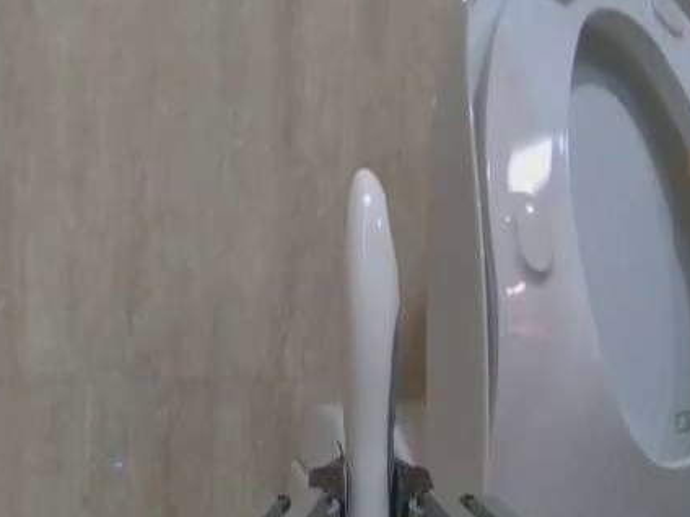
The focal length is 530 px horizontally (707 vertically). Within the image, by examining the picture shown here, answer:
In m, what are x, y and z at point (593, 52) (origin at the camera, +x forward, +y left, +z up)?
(0.500, -0.232, 0.144)

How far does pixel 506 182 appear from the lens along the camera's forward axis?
37.2 cm

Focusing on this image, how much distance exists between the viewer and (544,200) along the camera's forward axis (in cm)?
37.8

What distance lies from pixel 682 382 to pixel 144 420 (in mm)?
520

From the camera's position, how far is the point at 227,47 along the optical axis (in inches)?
23.32

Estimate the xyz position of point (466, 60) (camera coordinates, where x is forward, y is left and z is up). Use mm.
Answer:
(384, -86, 105)

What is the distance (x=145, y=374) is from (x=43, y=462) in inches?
4.17

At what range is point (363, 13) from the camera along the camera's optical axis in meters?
0.665

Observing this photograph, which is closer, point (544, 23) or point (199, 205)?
point (544, 23)

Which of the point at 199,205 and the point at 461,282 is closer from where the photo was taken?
the point at 461,282

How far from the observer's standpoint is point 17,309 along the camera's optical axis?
478mm

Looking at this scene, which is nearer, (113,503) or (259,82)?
(113,503)

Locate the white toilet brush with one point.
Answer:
(371, 361)

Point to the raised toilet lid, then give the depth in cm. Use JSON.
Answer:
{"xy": [474, 246], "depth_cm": 35.3}

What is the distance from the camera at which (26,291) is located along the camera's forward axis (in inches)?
19.02

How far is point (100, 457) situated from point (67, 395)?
53mm

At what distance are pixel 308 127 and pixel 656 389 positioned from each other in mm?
416

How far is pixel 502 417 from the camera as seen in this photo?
0.335 meters

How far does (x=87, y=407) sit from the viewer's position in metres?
0.491
